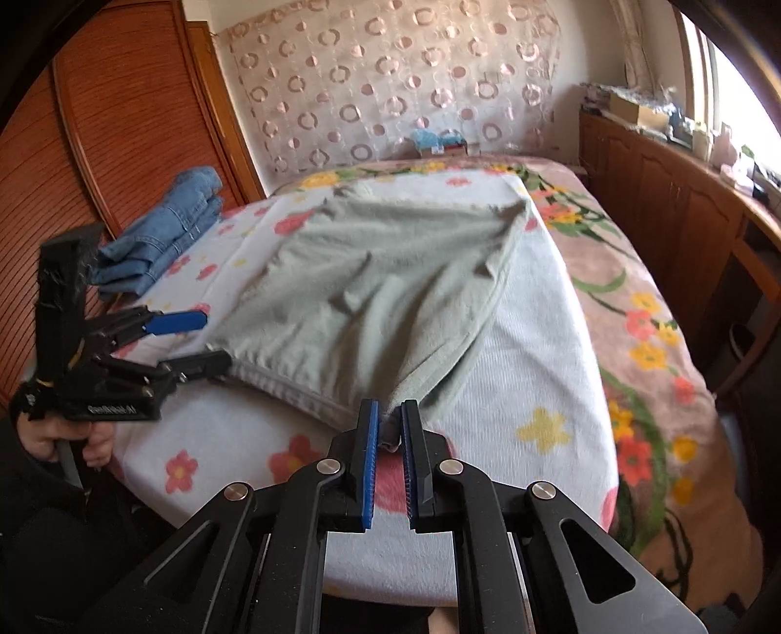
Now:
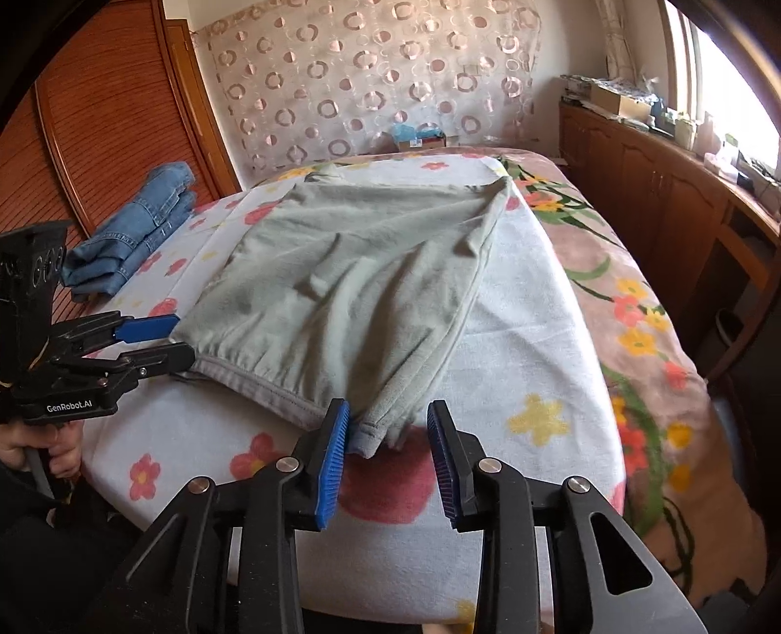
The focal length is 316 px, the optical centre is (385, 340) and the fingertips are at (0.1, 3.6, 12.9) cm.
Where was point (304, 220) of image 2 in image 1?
[336, 236]
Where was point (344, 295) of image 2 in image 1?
[376, 313]
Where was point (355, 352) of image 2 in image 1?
[384, 365]
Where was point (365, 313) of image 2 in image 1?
[393, 329]
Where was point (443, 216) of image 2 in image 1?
[466, 238]
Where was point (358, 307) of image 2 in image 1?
[388, 324]
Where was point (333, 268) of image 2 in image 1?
[365, 285]
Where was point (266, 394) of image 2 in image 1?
[307, 401]
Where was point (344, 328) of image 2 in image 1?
[376, 344]
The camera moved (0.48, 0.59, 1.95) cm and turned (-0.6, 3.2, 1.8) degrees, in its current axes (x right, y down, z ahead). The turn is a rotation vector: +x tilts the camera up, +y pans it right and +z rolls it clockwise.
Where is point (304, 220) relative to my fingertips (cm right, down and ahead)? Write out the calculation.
In image 1: (336, 236)
Lens distortion: too large to triangulate
Depth ≈ 24.2 cm
Right of the camera ≈ -6.7 cm
Down from the camera ≈ -10.0 cm
Offset = (right, down, depth) - fingertips = (-6.7, -10.0, 24.2) - (0.1, 3.6, 12.9) = (-6.8, -13.6, 11.3) cm
Is that point where the fingertips would close? no
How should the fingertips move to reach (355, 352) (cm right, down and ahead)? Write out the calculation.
In image 1: (384, 365)
Lens distortion: small
Corrected for the turn = (384, 365) rotated by (0.6, -3.2, -1.8) degrees = (367, 362)
Shift in x = 367 - 355 = 12 px
Pixels from centre = 367 - 385 = -18 px
Depth = (focal length · move right - pixels from centre · move ahead) / shift = (316 · 0.48 - (-18) · 1.95) / 12 = (151.68 - (-35.1)) / 12 = 186.78 / 12 = 15.6 cm
Right of the camera = (x - centre x) · depth / focal length = (355 - 385) · 15.6 / 316 = -1.5 cm
Down from the camera = (y - centre y) · depth / focal length = (352 - 340) · 15.6 / 316 = 0.6 cm
Offset = (right, down, depth) - fingertips = (-1.5, 0.6, 15.6) - (0.1, 3.6, 12.9) = (-1.6, -3.0, 2.7) cm
Is that point where the fingertips would close? no
